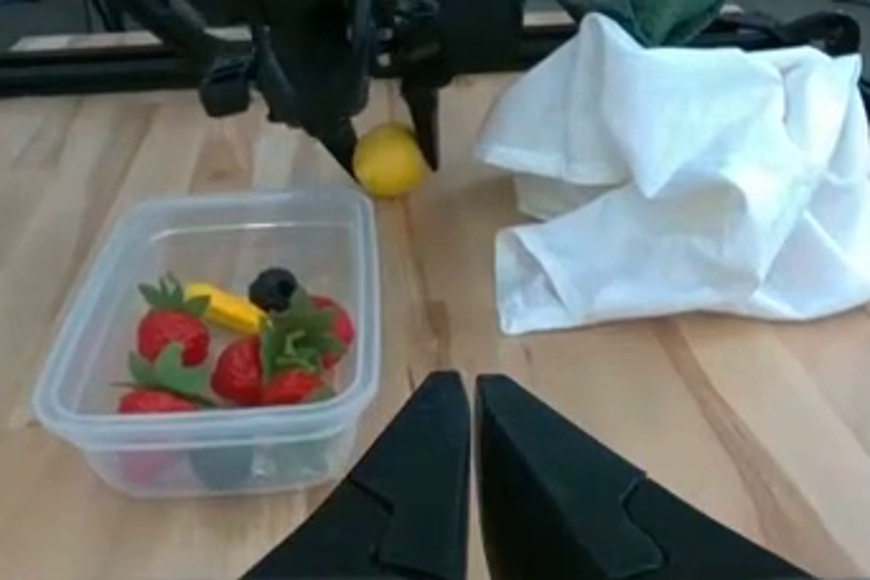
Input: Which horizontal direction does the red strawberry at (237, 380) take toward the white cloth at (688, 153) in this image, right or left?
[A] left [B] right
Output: B
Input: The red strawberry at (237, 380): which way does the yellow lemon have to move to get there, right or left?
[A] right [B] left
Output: B
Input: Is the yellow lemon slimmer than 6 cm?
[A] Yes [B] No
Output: A
